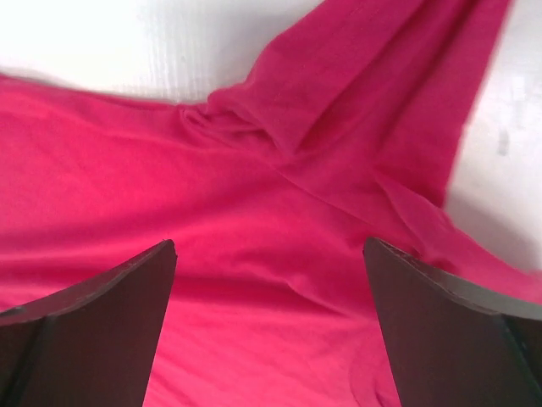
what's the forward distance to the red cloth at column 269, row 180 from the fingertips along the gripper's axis 66mm
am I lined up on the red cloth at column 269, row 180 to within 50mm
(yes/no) yes
